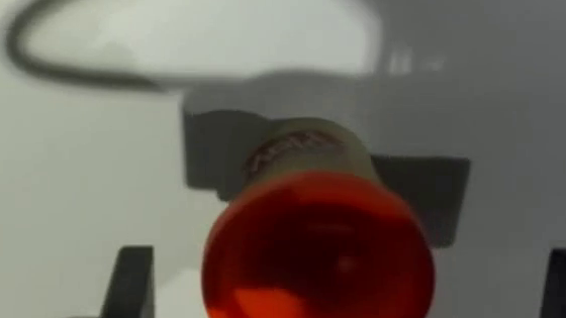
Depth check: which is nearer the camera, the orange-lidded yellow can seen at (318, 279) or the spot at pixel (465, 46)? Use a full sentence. When the orange-lidded yellow can seen at (318, 279) and the spot at pixel (465, 46) are compared by distance to the camera, the closer is the orange-lidded yellow can seen at (318, 279).
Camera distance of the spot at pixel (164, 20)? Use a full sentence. The photo places the spot at pixel (164, 20) at a depth of 19.3 centimetres.
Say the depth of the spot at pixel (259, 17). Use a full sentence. The z-distance from the camera to the spot at pixel (259, 17) is 19.4 centimetres.
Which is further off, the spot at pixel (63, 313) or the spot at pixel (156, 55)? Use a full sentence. Comparing the spot at pixel (63, 313) with the spot at pixel (156, 55), the object at greater depth is the spot at pixel (63, 313).
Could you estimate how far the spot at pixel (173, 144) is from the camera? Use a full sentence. The distance from the camera to the spot at pixel (173, 144) is 20.8 centimetres.
